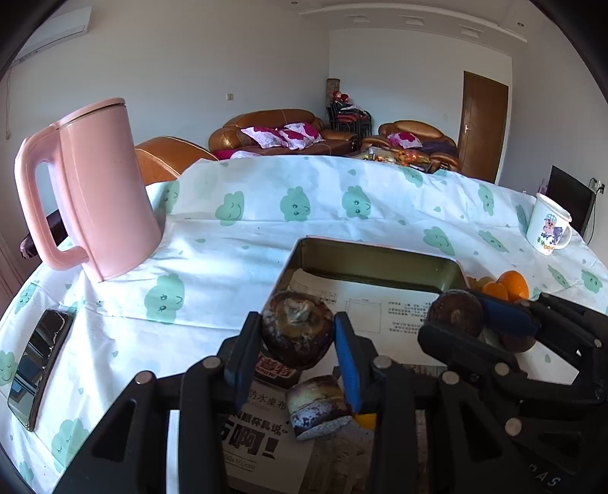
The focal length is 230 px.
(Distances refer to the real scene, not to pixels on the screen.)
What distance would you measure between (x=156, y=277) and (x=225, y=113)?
2.846 m

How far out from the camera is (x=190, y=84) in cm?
176.5

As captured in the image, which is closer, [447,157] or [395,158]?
[395,158]

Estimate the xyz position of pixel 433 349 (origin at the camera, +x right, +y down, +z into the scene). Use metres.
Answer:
(0.066, 0.043, 0.092)

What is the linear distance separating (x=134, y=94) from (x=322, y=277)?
2458mm

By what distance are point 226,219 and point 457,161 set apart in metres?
3.675

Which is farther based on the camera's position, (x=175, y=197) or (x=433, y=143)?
(x=433, y=143)

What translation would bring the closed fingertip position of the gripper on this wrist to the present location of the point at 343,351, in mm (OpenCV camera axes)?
(20, 4, -38)

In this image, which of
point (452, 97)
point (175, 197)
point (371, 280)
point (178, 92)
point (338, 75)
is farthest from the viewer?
point (338, 75)

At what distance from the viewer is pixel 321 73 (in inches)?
131.25

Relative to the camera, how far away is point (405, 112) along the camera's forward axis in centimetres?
324.8

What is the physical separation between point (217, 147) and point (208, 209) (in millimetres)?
2339

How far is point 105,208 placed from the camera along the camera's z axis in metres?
0.198

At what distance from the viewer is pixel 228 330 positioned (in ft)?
0.586

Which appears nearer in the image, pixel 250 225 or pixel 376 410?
pixel 376 410

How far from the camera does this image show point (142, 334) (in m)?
0.166

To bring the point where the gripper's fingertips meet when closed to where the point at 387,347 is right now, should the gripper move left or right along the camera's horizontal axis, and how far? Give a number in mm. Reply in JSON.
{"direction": "right", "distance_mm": 71}

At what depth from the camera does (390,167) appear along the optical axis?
35.1 centimetres

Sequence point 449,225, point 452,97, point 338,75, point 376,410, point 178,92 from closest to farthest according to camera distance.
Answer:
point 376,410
point 449,225
point 178,92
point 452,97
point 338,75

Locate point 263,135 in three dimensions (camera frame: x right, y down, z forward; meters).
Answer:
(-0.361, -1.326, 2.196)

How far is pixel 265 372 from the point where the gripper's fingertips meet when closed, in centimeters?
4.9

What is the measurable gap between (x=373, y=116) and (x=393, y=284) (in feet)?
15.011

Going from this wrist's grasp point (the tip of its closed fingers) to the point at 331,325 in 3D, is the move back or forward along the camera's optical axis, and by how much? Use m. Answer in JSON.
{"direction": "back", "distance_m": 0.021}

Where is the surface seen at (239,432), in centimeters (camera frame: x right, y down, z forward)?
(-3.4, 10.2, 10.7)

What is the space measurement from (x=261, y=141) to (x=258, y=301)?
93.60 inches

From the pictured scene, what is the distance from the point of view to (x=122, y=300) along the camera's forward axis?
0.195 meters

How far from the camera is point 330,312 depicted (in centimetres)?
11.5
